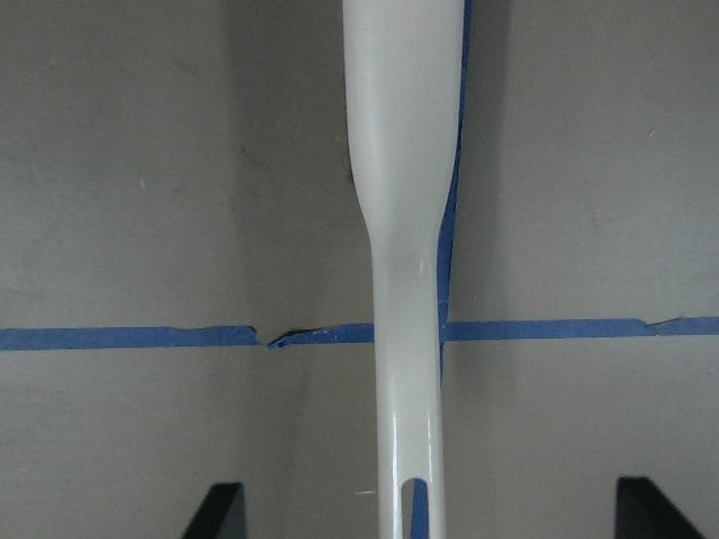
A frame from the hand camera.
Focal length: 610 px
- If I'm looking through this camera, how far away is pixel (477, 295)? Round it.
- I'd estimate 28 cm.
- If I'm looking through this camera, how far away is pixel (572, 399)? Round it.
- I'd estimate 31 cm.
- If I'm looking through this camera, how far away is pixel (212, 411)? Round it.
- I'd estimate 29 cm.
- If I'm looking through this camera, how far away is pixel (91, 165)? Round it.
- I'd estimate 25 cm.
- If I'm looking through this camera, how far away is pixel (262, 166)? Round it.
- I'd estimate 25 cm.
- If I'm looking through this camera, how far away is pixel (67, 109)? Round it.
- I'd estimate 24 cm.
